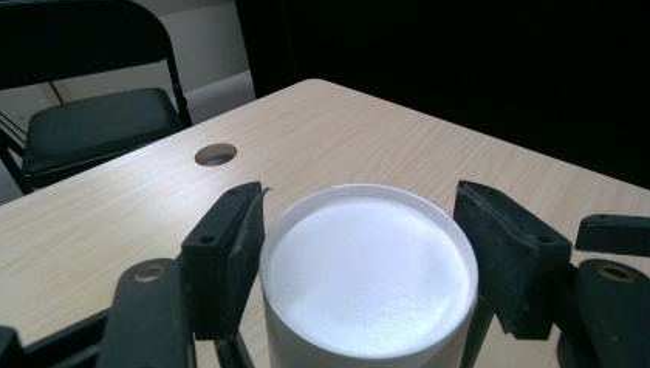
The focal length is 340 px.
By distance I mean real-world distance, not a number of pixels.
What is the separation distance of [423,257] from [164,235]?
277mm

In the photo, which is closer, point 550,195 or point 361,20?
point 550,195

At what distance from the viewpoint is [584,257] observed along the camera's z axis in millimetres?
267

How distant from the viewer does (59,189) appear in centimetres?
35.6

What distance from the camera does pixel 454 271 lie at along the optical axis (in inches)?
3.12

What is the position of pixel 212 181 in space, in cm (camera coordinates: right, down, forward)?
(-12.0, -0.3, 36.0)

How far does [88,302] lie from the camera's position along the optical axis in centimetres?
24.9

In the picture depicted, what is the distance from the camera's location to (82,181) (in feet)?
1.201

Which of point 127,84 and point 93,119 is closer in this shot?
point 93,119

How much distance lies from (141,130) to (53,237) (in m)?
0.693

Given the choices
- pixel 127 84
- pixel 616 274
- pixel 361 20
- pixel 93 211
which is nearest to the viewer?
pixel 616 274

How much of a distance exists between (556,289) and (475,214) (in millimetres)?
27

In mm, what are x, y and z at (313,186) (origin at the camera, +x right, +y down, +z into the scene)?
(-12, 2, 350)

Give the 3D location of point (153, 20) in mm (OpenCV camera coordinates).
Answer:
(-379, -362, 740)

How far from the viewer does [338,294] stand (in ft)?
0.250

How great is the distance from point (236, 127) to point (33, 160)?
0.717 meters

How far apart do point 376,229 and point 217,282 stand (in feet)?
0.136

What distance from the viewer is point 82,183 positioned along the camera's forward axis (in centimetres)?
36.3

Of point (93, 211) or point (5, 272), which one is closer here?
point (5, 272)

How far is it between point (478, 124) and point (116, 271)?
3.331 ft

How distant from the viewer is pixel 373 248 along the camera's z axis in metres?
0.085

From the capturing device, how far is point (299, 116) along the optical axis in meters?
0.471

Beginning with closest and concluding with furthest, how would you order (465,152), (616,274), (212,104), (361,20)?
(616,274), (465,152), (361,20), (212,104)
